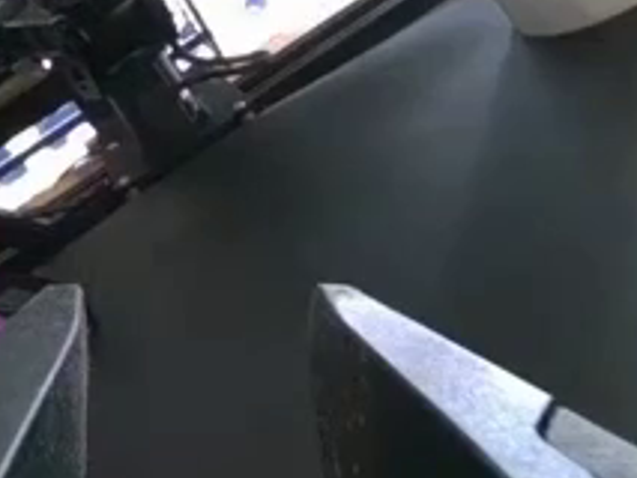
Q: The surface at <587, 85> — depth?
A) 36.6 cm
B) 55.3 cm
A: B
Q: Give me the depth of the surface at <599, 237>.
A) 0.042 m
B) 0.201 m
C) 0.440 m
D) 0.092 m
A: C
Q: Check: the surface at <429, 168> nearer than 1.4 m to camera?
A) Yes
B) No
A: A
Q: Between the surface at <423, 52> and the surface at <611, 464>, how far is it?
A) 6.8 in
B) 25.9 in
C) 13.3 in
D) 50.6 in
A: B
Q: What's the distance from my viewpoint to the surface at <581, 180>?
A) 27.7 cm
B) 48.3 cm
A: B
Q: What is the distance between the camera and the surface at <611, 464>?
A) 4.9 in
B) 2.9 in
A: B
